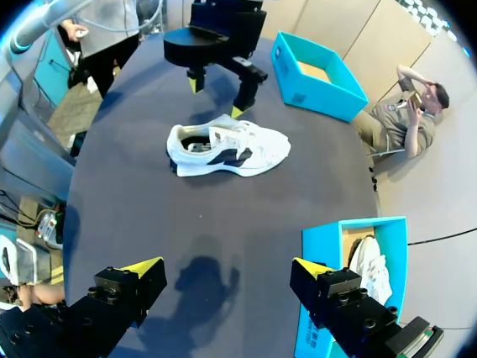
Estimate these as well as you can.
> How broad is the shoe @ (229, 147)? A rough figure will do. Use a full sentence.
For the shoe @ (229, 147), the width is 13 centimeters.
